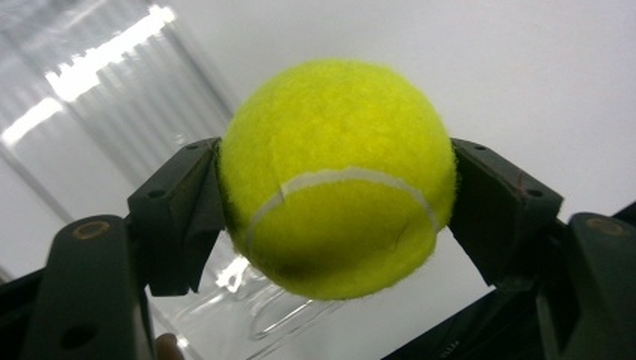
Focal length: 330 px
Input: Find the depth of the spot at (567, 308). Measure in metres.
Output: 0.065 m
Input: Find the depth of the spot at (519, 335). Measure in metres.
Output: 0.294 m
Input: Find the depth of the spot at (254, 291). Measure in metres.
Output: 0.253 m
Input: Find the depth of the spot at (438, 68). Measure in metres.
Output: 0.229 m
Input: Find the depth of the spot at (434, 314). Measure in metres.
Output: 0.273 m
Input: Find the depth of the spot at (6, 192). Measure in metres.
Output: 0.219 m
Input: Is distance camera to the spot at (125, 60) smaller than 0.3 m? True or false?
Output: true
Input: Q: distance between the spot at (125, 60) and the spot at (254, 291)? Measure in metres.
Output: 0.185 m
